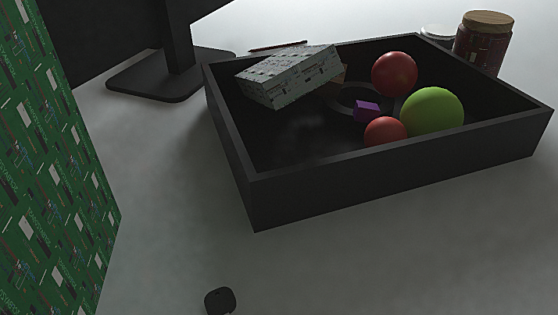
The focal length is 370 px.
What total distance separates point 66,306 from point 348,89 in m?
0.488

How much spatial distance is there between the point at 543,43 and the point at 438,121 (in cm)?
58.2

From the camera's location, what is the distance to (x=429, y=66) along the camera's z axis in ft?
2.148

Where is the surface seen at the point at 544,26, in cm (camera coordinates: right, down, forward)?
(67.5, -33.5, 91.6)

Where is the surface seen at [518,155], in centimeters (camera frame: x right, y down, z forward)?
(32.5, -0.3, 49.5)

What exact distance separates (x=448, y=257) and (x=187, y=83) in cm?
50.7

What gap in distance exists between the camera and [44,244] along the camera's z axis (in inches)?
10.73

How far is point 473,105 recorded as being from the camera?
0.575 metres

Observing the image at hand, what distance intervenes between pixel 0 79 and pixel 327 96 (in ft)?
1.418

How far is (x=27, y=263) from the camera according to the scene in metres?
0.251

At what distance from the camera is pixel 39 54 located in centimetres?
28.9

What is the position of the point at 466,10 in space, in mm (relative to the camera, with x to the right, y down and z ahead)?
(527, -415, 1023)

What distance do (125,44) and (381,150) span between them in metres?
0.441

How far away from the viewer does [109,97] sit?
660 millimetres

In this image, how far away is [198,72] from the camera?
0.712 metres

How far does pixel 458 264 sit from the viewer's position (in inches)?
14.68

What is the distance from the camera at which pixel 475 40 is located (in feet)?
1.858

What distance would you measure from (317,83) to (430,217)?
7.97 inches
